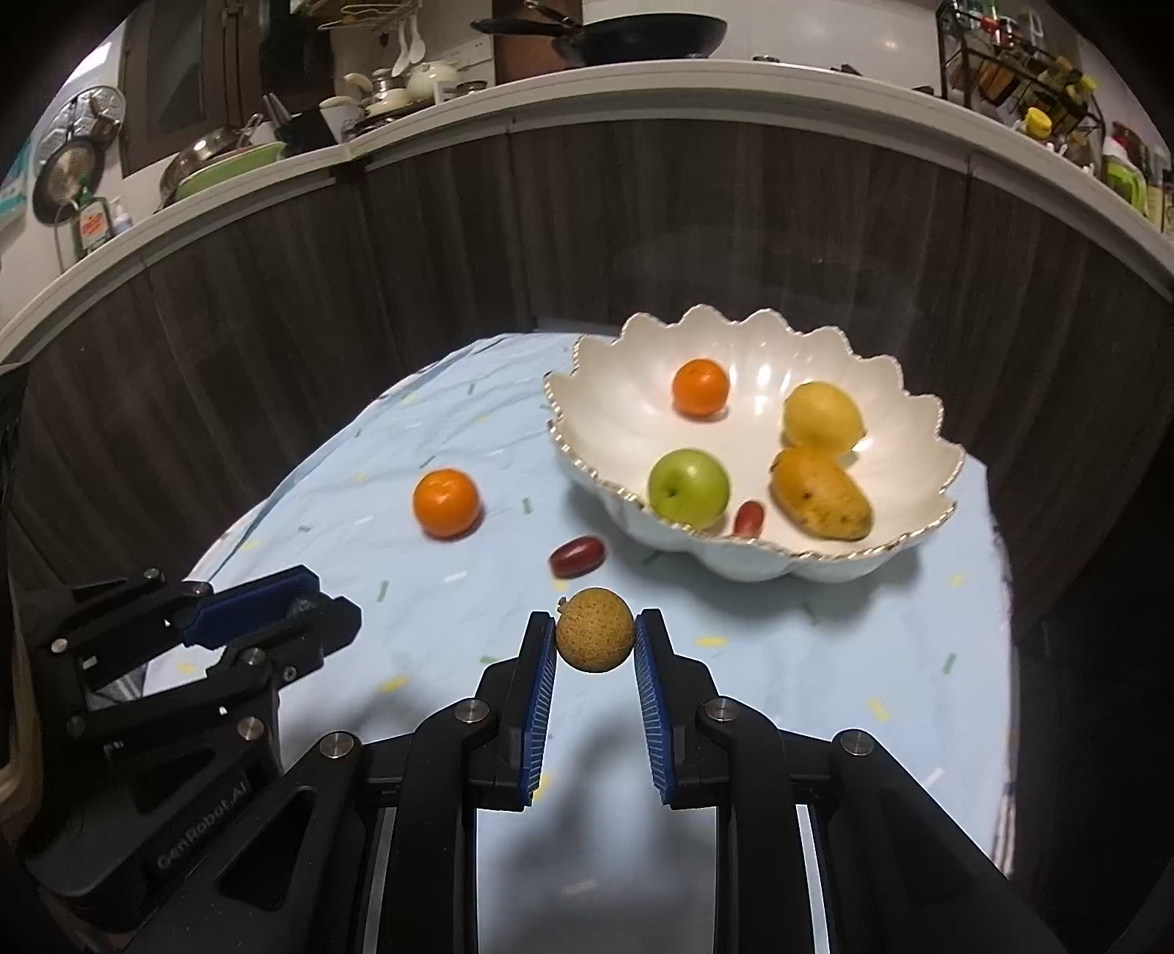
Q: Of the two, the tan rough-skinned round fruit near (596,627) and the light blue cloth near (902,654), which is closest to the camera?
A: the tan rough-skinned round fruit
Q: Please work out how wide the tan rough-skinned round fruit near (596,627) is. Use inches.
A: around 0.8 in
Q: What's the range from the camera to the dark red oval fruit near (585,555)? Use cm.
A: around 25.6 cm
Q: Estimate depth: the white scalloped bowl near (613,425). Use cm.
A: around 33.5 cm
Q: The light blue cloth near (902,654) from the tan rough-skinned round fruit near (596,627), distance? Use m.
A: around 0.194 m
